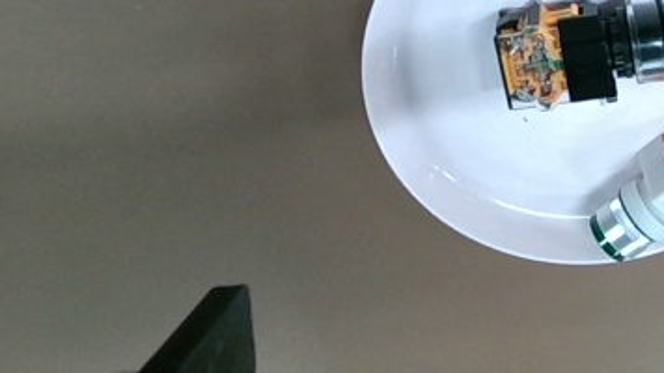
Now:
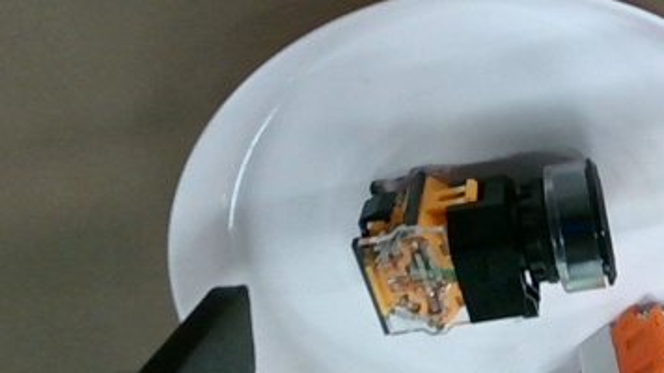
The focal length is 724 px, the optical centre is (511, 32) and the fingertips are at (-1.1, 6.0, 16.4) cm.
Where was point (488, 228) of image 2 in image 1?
[587, 31]
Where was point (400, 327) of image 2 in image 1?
[519, 104]
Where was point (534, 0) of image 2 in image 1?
out of view
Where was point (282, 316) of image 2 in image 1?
[424, 114]
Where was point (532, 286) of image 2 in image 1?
[615, 78]
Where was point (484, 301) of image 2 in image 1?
[581, 83]
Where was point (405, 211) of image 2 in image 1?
[528, 22]
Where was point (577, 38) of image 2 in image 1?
out of view
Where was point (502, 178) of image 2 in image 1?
[595, 5]
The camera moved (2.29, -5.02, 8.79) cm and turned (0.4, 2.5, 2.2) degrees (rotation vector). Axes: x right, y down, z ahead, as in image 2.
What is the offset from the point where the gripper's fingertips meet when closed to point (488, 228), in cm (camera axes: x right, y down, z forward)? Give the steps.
In image 1: (587, 31)
Lens distortion: small
With the camera's turn undone = (587, 31) rotated by (-0.4, -2.5, -2.2) degrees = (555, 34)
Disparity in y = 34 - 228 = -194 px
Pixels from centre = 34 - 32 = 2 px
Depth = (focal length × move down - pixels from centre × move ahead) / disparity = (724 × (-5.02) - 2 × 8.79) / (-194) = (-3634.48 - 17.58) / (-194) = -3652.06 / (-194) = 18.8 cm
Right of the camera = (x - centre x) × depth / focal length = (488 - 511) × 18.8 / 724 = -0.6 cm
Down from the camera = (y - centre y) × depth / focal length = (228 - 32) × 18.8 / 724 = 5.1 cm
From the fingertips = (right, down, depth) - fingertips = (-0.6, 5.1, 18.8) - (-1.1, 6.0, 16.4) = (0.5, -0.9, 2.4) cm
Between the fingers? no
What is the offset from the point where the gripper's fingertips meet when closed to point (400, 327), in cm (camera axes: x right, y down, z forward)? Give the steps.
In image 1: (519, 104)
Lens distortion: small
With the camera's turn undone = (519, 104) rotated by (-0.4, -2.5, -2.2) degrees = (490, 109)
Disparity in y = 109 - 327 = -218 px
Pixels from centre = 109 - 32 = 77 px
Depth = (focal length × move down - pixels from centre × move ahead) / disparity = (724 × (-5.02) - 77 × 8.79) / (-218) = (-3634.48 - 676.83) / (-218) = -4311.31 / (-218) = 19.8 cm
Right of the camera = (x - centre x) × depth / focal length = (400 - 511) × 19.8 / 724 = -3.0 cm
Down from the camera = (y - centre y) × depth / focal length = (327 - 32) × 19.8 / 724 = 8.1 cm
From the fingertips = (right, down, depth) - fingertips = (-3.0, 8.1, 19.8) - (-1.1, 6.0, 16.4) = (-1.9, 2.1, 3.4) cm
Between the fingers? no
